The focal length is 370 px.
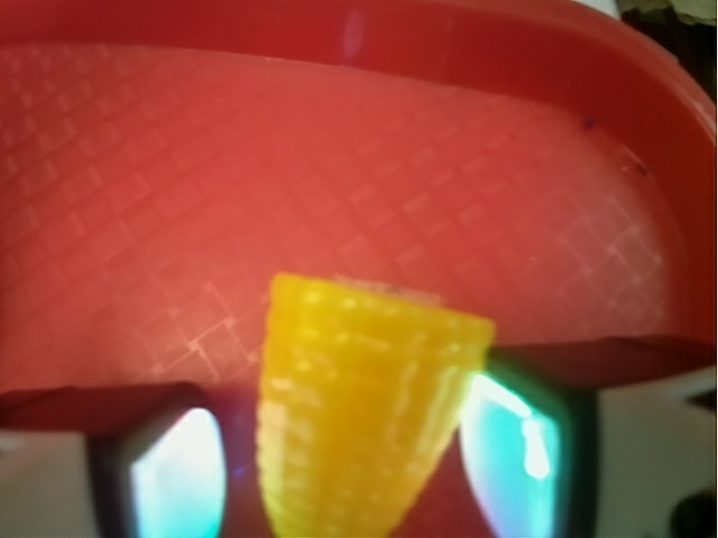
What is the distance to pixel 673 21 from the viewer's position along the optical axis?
94 millimetres

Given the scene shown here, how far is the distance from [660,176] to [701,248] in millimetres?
18

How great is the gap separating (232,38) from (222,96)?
0.048ft

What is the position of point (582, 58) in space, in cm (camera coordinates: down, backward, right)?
(-4.7, -7.5, 5.2)

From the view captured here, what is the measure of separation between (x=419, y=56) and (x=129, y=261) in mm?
77

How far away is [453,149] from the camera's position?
0.081 metres

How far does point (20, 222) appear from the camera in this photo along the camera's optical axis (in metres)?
0.077

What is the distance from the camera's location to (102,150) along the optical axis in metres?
0.081

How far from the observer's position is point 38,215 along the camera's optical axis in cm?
7.7

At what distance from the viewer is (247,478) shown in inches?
2.59

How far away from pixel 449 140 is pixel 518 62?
0.92 inches

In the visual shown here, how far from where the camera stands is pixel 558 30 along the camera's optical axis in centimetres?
7.2

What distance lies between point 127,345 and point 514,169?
89 millimetres

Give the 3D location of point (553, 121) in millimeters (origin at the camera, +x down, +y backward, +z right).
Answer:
(-36, -83, 50)

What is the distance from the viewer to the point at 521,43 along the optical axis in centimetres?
7.5

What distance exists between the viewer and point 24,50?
8.8 centimetres

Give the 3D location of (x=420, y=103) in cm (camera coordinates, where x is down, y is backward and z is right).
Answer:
(-3.9, -8.4, 1.8)

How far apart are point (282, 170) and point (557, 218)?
0.197 feet
